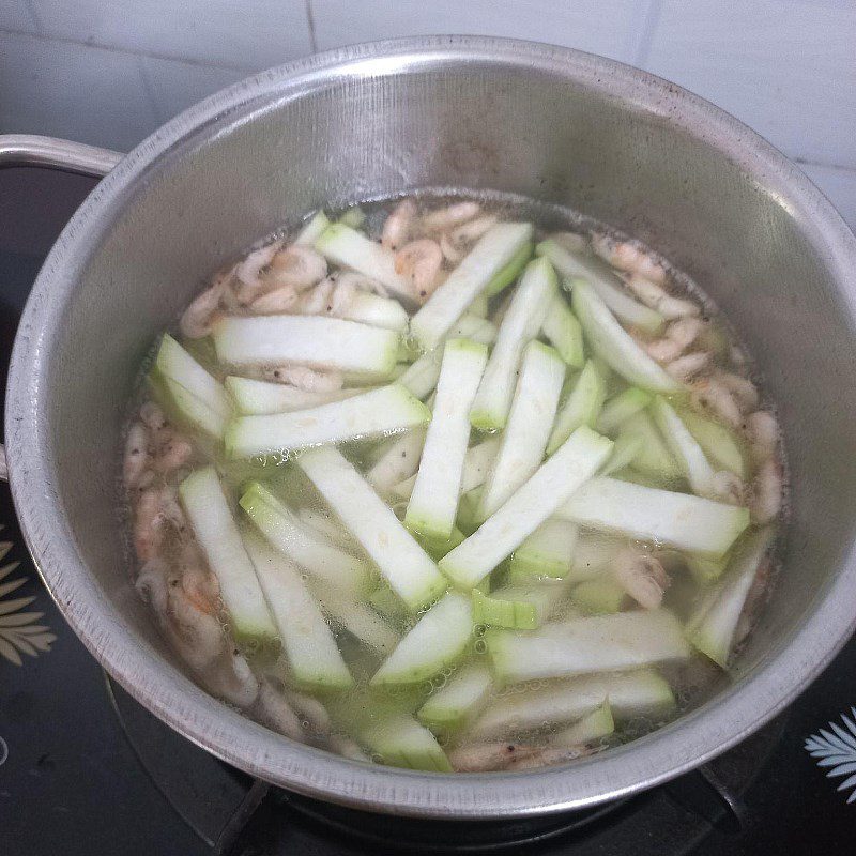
Give your best guess for how wide the soup broth near x=455, y=488 is.
I'd say 19.5cm.
What's the range from the camera to the soup broth near x=455, y=488?
Close to 38.6cm.
